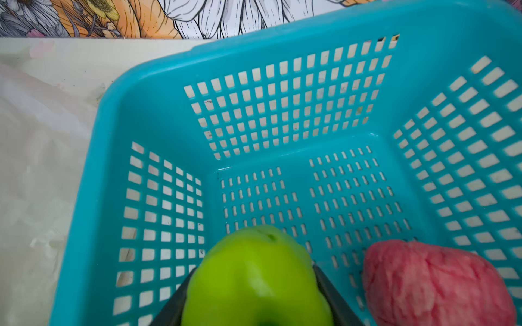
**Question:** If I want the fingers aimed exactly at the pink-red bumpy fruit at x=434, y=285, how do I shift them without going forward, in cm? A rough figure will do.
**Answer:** right 10 and down 1

